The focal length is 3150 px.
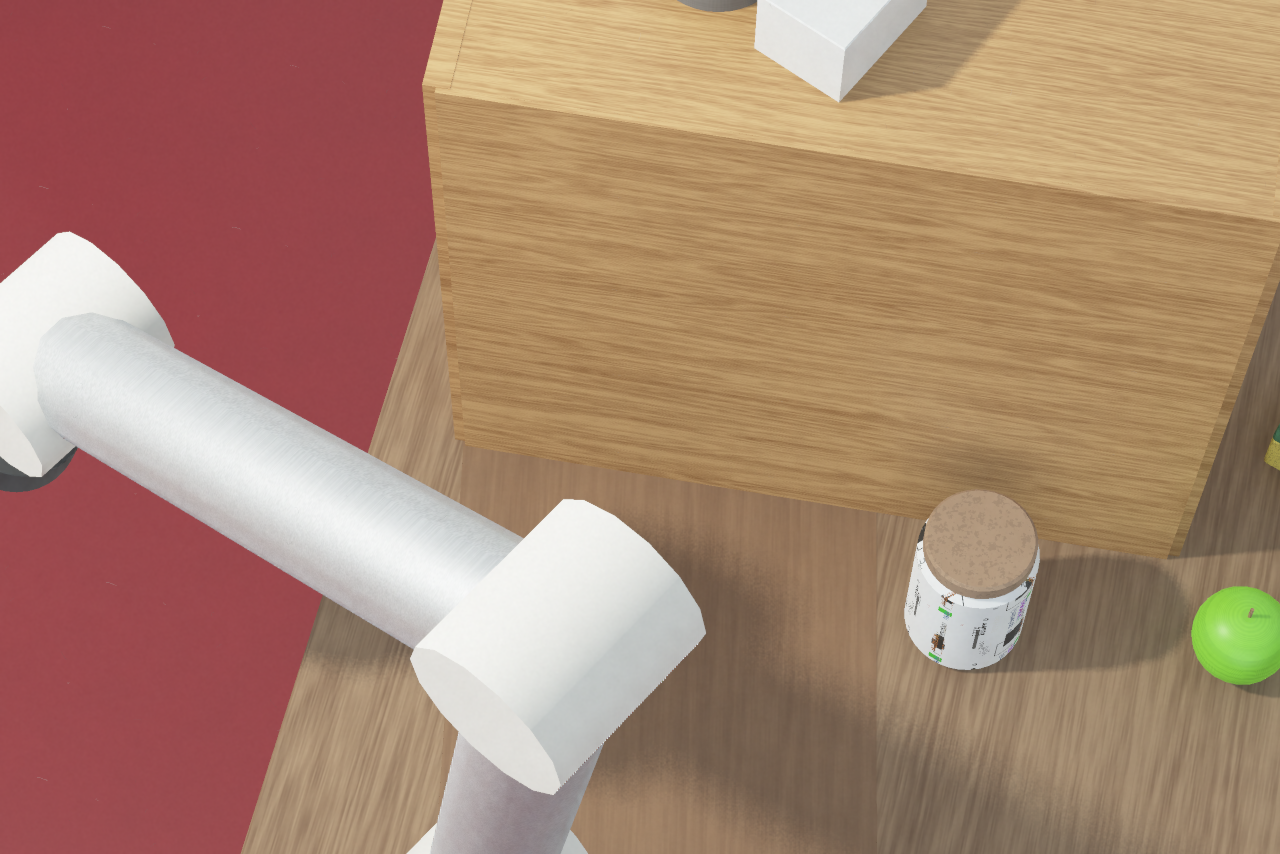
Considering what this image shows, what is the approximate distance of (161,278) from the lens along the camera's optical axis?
300.3cm

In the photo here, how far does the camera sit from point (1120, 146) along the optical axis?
1745 millimetres

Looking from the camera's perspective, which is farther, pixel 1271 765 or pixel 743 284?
pixel 1271 765

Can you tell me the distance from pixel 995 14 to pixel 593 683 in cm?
59.2

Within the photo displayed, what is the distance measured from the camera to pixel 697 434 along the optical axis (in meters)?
2.057

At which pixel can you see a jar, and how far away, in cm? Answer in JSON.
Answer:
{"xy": [972, 579], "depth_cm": 195.2}

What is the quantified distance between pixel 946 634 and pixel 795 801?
0.472ft

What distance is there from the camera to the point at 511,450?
83.61 inches

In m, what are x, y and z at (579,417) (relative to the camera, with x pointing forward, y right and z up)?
(2.065, -0.040, 0.006)

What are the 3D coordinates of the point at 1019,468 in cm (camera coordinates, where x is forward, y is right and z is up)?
(201.9, 24.3, -2.7)

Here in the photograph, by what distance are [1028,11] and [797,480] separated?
0.422 metres

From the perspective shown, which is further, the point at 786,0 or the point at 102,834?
the point at 102,834

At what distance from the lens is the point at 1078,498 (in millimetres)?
2041

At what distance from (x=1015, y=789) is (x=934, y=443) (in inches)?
8.97

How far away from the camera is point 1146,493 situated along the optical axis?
201.9cm

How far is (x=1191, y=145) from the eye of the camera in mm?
1745

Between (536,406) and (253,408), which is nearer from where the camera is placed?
(253,408)

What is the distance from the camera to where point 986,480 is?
204.1cm
